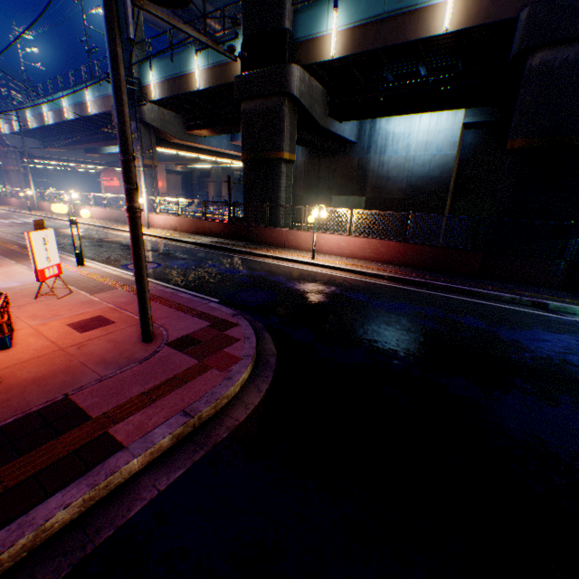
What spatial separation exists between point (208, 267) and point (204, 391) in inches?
334

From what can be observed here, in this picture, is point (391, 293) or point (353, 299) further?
point (391, 293)

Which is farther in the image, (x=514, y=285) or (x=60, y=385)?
(x=514, y=285)

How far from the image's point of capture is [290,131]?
54.4 feet

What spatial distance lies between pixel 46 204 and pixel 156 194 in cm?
1715

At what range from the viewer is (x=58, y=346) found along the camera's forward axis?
5.11 meters

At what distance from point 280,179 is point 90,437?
16.0m

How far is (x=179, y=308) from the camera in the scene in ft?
23.0

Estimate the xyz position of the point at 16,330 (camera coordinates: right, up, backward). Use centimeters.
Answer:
(-530, -80, -562)

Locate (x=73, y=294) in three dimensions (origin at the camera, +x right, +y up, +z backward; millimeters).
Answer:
(-5715, -132, -7668)

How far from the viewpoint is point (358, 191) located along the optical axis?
78.6 ft

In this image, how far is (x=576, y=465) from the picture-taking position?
11.3 feet

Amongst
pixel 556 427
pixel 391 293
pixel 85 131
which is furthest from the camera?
pixel 85 131

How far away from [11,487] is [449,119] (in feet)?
82.9

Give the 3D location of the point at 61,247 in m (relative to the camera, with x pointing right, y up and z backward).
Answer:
(-11.57, 2.14, -14.73)

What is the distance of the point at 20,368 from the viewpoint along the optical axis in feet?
14.6

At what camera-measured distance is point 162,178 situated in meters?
57.8

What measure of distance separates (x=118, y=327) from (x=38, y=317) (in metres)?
1.88

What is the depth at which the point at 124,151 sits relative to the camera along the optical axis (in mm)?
4406

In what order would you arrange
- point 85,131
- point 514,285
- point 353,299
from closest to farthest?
point 353,299 < point 514,285 < point 85,131

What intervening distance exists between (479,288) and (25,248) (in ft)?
61.7

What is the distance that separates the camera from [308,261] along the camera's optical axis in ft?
42.3
